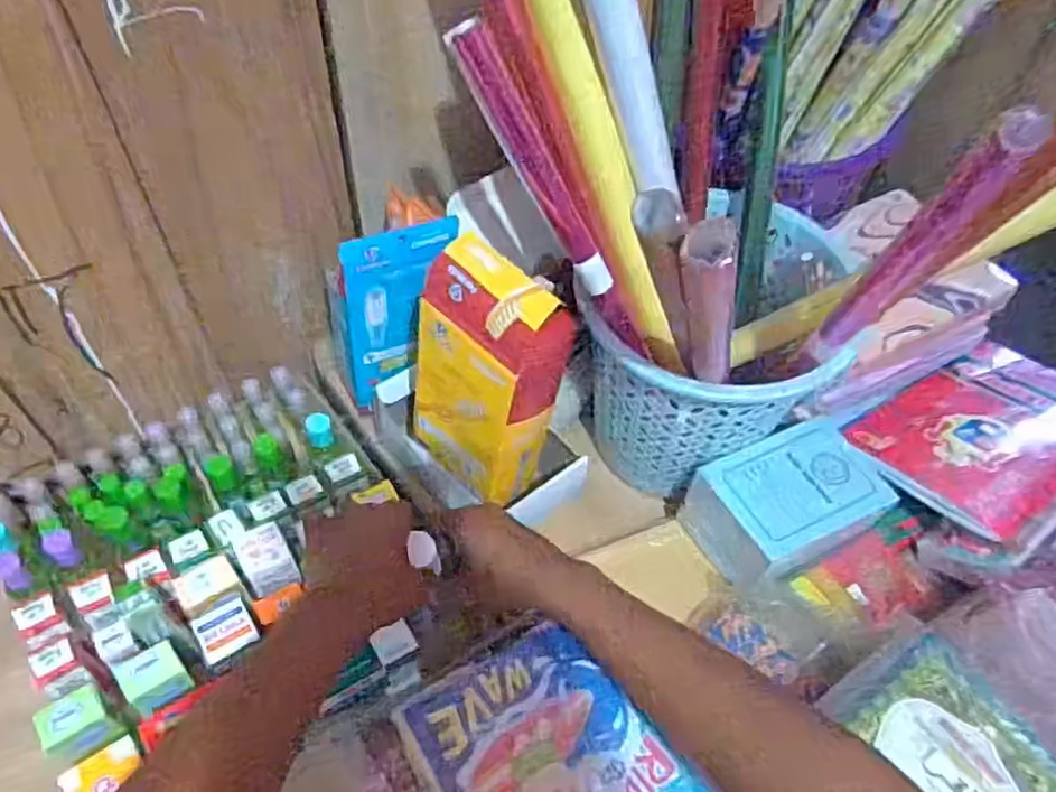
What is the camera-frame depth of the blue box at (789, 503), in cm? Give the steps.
Opposite edges: (699, 549), (866, 455)
True span across the view ≈ 17.8 cm
Span in the image = √((866 − 699)² + (549 − 455)²) = 192 px
Focal length ≈ 750 px
Depth = focal length × true span ÷ span in the image = 750 × 17.8 ÷ 192 = 69.5 cm
